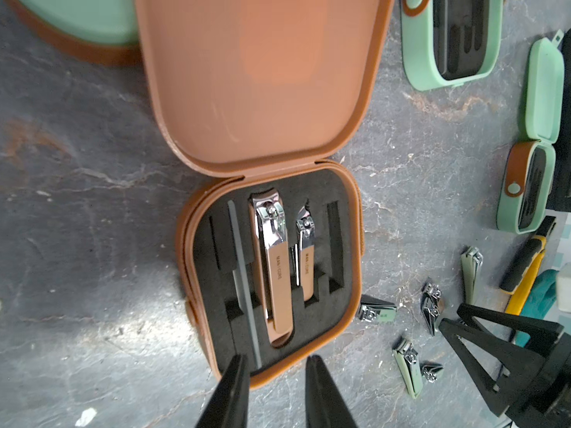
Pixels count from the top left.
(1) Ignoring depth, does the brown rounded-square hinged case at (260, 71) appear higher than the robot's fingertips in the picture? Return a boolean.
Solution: True
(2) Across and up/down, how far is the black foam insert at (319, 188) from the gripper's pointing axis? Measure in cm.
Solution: Right: 2.6 centimeters, then up: 3.8 centimeters
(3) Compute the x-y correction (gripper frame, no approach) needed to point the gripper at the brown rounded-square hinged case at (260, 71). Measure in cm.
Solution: Left: 0.6 centimeters, then up: 9.3 centimeters
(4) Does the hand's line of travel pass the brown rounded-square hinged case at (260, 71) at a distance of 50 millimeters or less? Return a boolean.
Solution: False
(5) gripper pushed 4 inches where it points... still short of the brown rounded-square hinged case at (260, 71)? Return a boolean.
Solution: False
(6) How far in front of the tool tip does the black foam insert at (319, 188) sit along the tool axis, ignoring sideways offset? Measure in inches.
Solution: 3.1 inches
